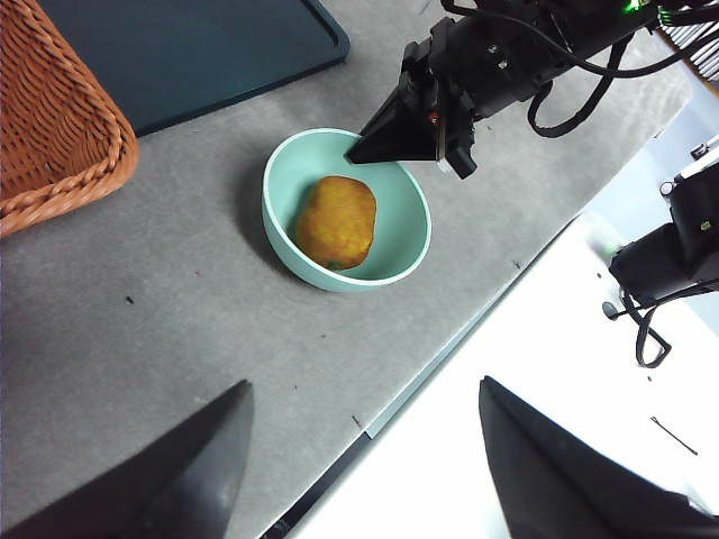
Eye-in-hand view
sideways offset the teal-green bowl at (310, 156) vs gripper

From here, 4.3 cm left.

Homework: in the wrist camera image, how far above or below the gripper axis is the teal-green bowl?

Target offset 1.8 cm up.

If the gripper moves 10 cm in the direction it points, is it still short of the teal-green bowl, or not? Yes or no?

Yes.

